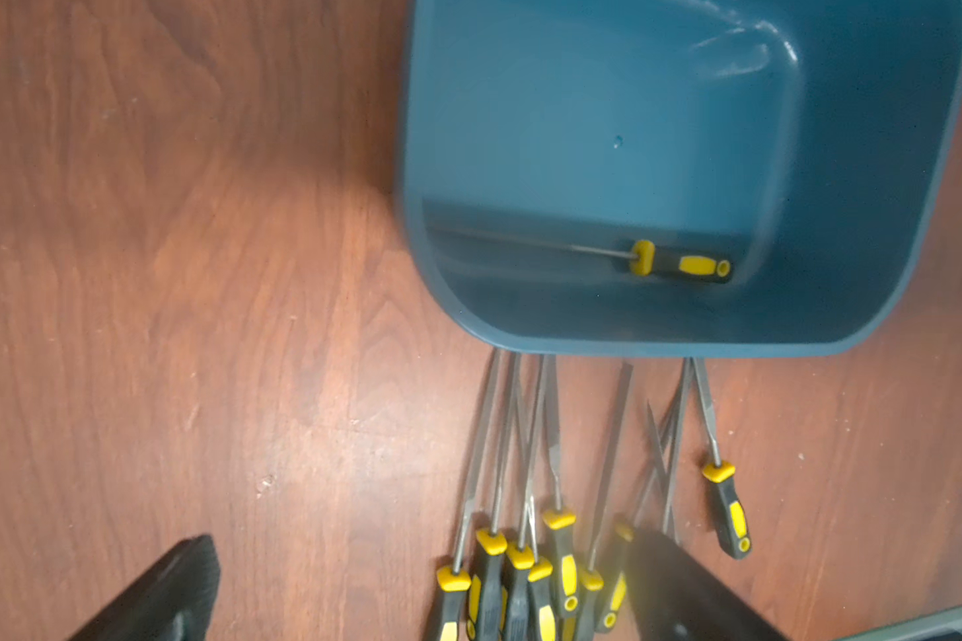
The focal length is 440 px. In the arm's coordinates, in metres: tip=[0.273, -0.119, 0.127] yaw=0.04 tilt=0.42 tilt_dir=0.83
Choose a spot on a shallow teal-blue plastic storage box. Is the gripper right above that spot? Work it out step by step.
Shallow teal-blue plastic storage box: at (688, 67)
Where the gripper would land: (349, 365)
Gap right in the image ≈ 0.174 m
Gap up in the image ≈ 0.133 m
Image right, in the arm's axes = (cos(yaw), sin(yaw)) = (cos(0.04), sin(0.04)) = (0.999, 0.040)
Image up, in the arm's axes = (-sin(yaw), cos(yaw)) = (-0.040, 0.999)
Move = gap right × image right + gap up × image up = 0.174 × (0.999, 0.040) + 0.133 × (-0.040, 0.999) = (0.169, 0.140) m
New position = tip + move = (0.273, -0.119) + (0.169, 0.140) = (0.442, 0.021) m
Distance to move = √(0.169² + 0.140²) = 0.219 m
Lined up (within 0.02 m)? 0.219 ≥ 0.02, so no
